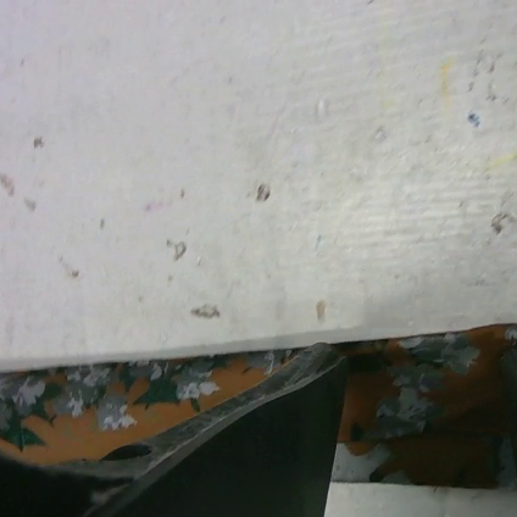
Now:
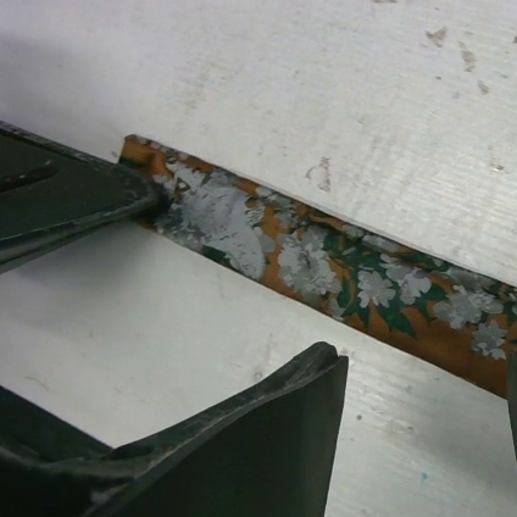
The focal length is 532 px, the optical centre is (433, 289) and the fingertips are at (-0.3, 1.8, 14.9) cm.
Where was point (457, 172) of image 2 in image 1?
[45, 296]
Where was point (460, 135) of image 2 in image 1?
[32, 260]
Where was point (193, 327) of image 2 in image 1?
out of view
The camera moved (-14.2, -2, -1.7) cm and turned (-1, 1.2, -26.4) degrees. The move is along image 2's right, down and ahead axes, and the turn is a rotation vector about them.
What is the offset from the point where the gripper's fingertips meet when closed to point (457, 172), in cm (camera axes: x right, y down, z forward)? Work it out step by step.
In image 1: (45, 296)
Lens distortion: small
Corrected for the turn = (45, 296) rotated by (1, -1.2, 26.4) degrees = (67, 108)
Disparity in x = 67 − 457 = -390 px
Pixels from centre = 67 − 433 = -366 px
Depth = (focal length × move right − pixels from centre × move ahead) / disparity = (532 × (-14.2) − (-366) × (-1.7)) / (-390) = (-7554.4 − 622.2) / (-390) = -8176.6 / (-390) = 21.0 cm
Right of the camera = (x − centre x) × depth / focal length = (457 − 433) × 21.0 / 532 = 0.9 cm
Down from the camera = (y − centre y) × depth / focal length = (172 − 289) × 21.0 / 532 = -4.6 cm
From the fingertips = (right, down, depth) − fingertips = (0.9, -4.6, 21.0) − (-0.3, 1.8, 14.9) = (1.2, -6.4, 6.1) cm
Would closing now pinch that exact spot? no
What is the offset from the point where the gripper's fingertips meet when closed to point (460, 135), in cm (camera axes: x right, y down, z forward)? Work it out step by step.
In image 1: (32, 260)
Lens distortion: small
Corrected for the turn = (32, 260) rotated by (1, -1.2, 26.4) degrees = (71, 69)
Disparity in x = 71 − 460 = -389 px
Pixels from centre = 71 − 433 = -362 px
Depth = (focal length × move right − pixels from centre × move ahead) / disparity = (532 × (-14.2) − (-362) × (-1.7)) / (-389) = (-7554.4 − 615.4) / (-389) = -8169.8 / (-389) = 21.0 cm
Right of the camera = (x − centre x) × depth / focal length = (460 − 433) × 21.0 / 532 = 1.1 cm
Down from the camera = (y − centre y) × depth / focal length = (135 − 289) × 21.0 / 532 = -6.1 cm
From the fingertips = (right, down, depth) − fingertips = (1.1, -6.1, 21.0) − (-0.3, 1.8, 14.9) = (1.4, -7.9, 6.1) cm
Would closing now pinch that exact spot? no
